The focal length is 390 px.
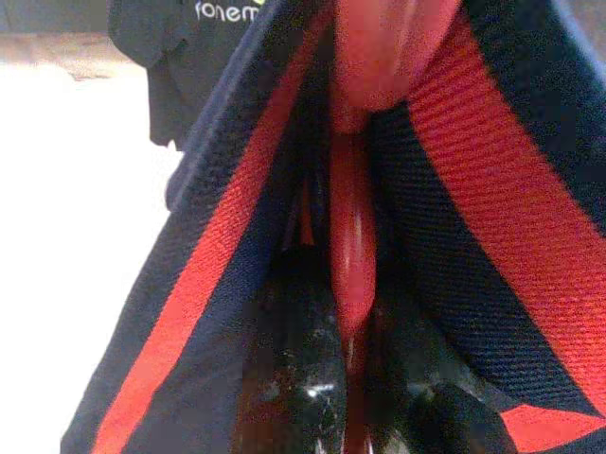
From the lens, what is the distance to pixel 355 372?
71 millimetres

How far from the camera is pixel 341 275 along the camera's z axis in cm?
6.6

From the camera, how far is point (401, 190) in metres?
0.065

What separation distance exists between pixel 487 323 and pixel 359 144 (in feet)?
0.119

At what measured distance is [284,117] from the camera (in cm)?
6.1

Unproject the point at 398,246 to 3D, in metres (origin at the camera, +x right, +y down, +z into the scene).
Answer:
(0.017, 0.004, 0.072)

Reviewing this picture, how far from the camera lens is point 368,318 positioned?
0.068 meters

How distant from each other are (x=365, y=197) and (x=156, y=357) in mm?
46

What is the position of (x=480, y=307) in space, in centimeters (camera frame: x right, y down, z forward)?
(2.8, 1.3, 6.2)

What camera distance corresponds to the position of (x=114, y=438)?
0.075m

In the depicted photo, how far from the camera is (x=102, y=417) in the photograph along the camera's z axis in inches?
2.78

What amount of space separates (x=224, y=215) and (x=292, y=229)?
0.021m

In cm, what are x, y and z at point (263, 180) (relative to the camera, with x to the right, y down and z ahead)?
(-0.7, -0.7, 6.3)

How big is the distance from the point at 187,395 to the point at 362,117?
0.069 m

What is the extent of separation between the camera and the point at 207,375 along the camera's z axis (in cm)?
8.3

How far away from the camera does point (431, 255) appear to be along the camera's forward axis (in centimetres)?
6.5
